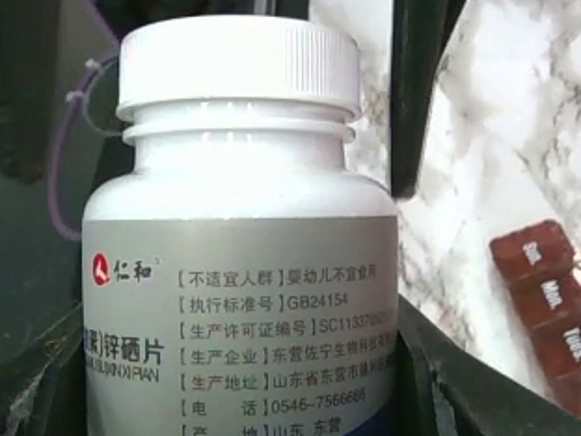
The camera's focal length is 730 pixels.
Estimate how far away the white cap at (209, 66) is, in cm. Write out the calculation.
Actual span ≈ 3.6 cm
Opposite edges: (119, 68), (357, 64)
Apparent span = sqrt((357 - 119)^2 + (68 - 64)^2) = 238 px
Distance = focal length * actual span / apparent span = 730 * 3.6 / 238 = 11.0 cm
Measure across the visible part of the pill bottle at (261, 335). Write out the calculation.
Actual span ≈ 4.6 cm
Opposite edges: (85, 337), (396, 335)
Apparent span = sqrt((396 - 85)^2 + (337 - 335)^2) = 311 px
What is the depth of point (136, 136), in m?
0.108
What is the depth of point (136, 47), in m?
0.107
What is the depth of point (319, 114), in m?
0.105
